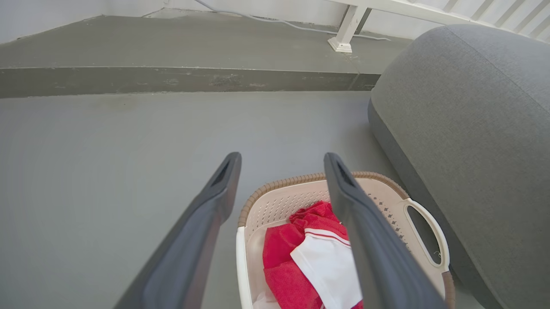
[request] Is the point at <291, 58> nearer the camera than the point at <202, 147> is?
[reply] No.
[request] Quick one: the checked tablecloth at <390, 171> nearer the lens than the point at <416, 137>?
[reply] I'd need a view that shows the checked tablecloth, and this one doesn't.
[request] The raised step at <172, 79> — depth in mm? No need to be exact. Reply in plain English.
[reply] The depth of the raised step at <172, 79> is 507 millimeters.
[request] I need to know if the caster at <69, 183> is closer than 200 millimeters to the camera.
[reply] This image doesn't seem to have a caster in it.
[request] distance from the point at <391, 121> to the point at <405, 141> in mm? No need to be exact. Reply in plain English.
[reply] The distance of the point at <391, 121> from the point at <405, 141> is about 57 millimeters.
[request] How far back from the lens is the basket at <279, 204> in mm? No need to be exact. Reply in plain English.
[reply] As far as I can tell, the basket at <279, 204> is 325 millimeters from the camera.
